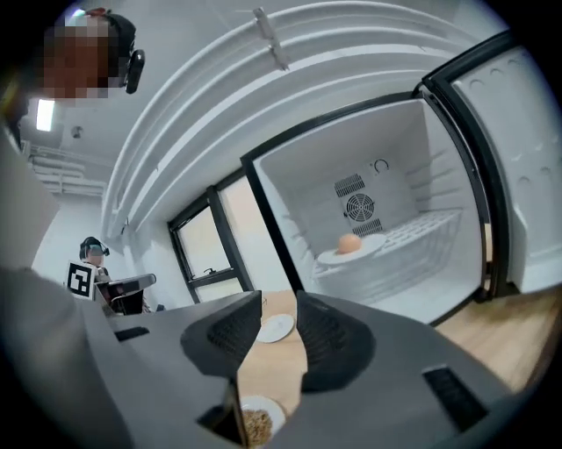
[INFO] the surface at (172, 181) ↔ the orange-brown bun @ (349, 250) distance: 146.6 cm
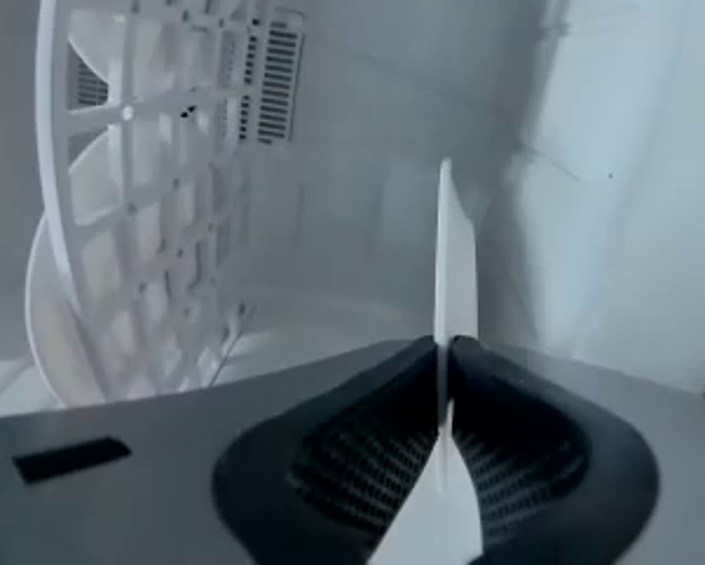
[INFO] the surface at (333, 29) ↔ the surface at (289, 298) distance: 21.3 cm
